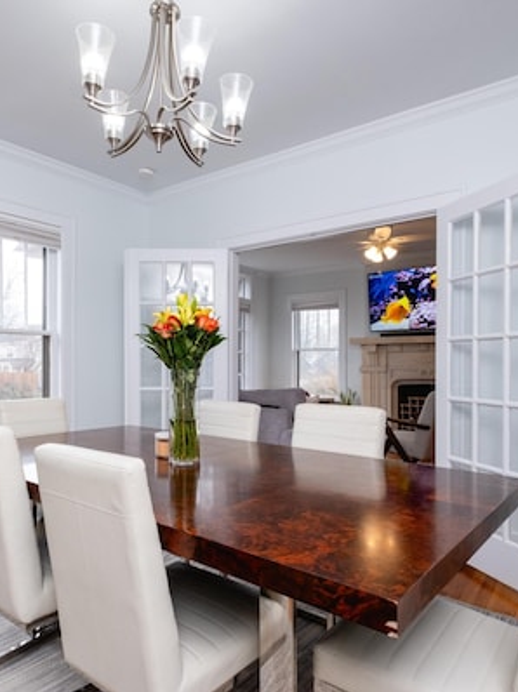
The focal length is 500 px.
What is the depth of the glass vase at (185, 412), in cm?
186.6
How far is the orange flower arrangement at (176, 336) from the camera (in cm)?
180.1
